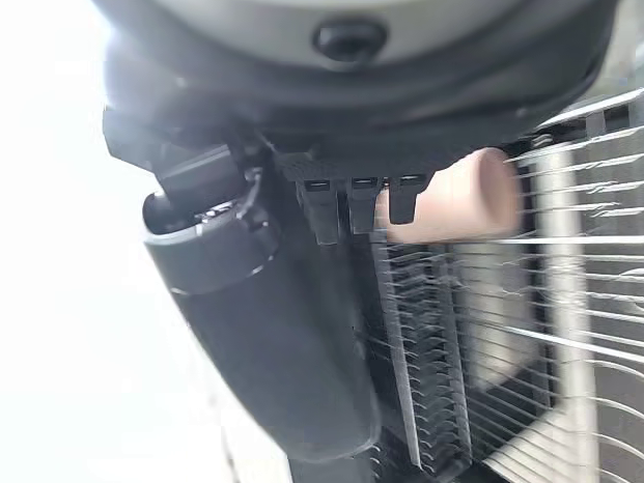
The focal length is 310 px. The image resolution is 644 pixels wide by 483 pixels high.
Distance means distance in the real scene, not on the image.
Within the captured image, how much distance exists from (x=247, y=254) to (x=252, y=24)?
5.7 centimetres

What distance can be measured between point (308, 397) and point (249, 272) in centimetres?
6.0

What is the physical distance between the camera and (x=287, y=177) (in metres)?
0.09

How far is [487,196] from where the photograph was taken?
0.889ft

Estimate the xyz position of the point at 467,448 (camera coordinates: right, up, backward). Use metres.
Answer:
(0.232, -0.331, -0.486)

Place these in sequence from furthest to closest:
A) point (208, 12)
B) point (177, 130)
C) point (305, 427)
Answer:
1. point (305, 427)
2. point (177, 130)
3. point (208, 12)

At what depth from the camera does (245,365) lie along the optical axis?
4.14 inches

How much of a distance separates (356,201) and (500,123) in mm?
62

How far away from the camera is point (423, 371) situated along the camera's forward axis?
457 mm

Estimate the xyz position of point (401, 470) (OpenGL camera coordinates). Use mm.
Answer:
(116, -332, -439)

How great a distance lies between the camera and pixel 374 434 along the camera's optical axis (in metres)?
0.14

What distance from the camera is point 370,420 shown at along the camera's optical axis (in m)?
0.13

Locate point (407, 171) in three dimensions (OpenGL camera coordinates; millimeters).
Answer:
(22, 18, -83)

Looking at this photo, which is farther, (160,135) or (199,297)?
(199,297)

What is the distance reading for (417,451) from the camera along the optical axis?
450mm

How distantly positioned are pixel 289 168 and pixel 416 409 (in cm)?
47.8

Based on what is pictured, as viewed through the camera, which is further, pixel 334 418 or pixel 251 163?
pixel 334 418

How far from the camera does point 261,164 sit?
0.08 meters

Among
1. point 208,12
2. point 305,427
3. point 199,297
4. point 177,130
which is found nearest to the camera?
point 208,12

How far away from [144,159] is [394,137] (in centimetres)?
5.7

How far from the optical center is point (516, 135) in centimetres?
6.6

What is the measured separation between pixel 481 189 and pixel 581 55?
24.1 cm

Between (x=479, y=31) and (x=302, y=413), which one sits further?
(x=302, y=413)
